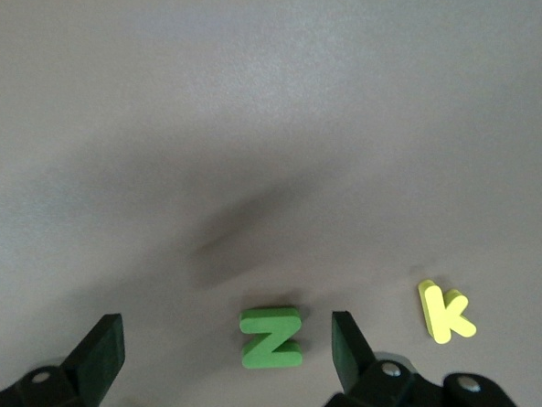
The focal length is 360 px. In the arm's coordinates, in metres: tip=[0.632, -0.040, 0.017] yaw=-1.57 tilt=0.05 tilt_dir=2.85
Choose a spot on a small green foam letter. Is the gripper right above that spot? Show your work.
Small green foam letter: pixel (271, 349)
Going straight down, the gripper lands at: (231, 296)
Offset right in the image ≈ 0.021 m
Offset up in the image ≈ -0.028 m
Image right, in the arm's axes = (cos(yaw), sin(yaw)) = (cos(-1.57), sin(-1.57)) = (0.001, -1.000)
Image up, in the arm's axes = (-sin(yaw), cos(yaw)) = (1.000, 0.001)
Move = offset right × image right + offset up × image up = 0.021 × (0.001, -1.000) + (-0.028) × (1.000, 0.001) = (-0.028, -0.021) m
Target = tip + move = (0.632, -0.040) + (-0.028, -0.021) = (0.604, -0.061) m
Length of the move = √((-0.028)² + (-0.021)²) = 0.035 m
Lined up (within 0.02 m)? 0.035 ≥ 0.02, so no
